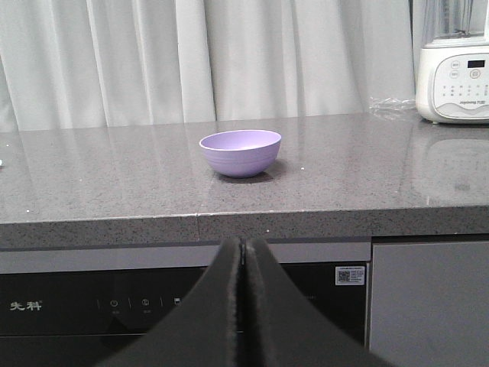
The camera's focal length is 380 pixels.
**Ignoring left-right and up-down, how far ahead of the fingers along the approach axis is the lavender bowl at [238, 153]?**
42.1 centimetres

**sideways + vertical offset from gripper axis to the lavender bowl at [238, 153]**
0.1 centimetres to the left, then 10.2 centimetres down

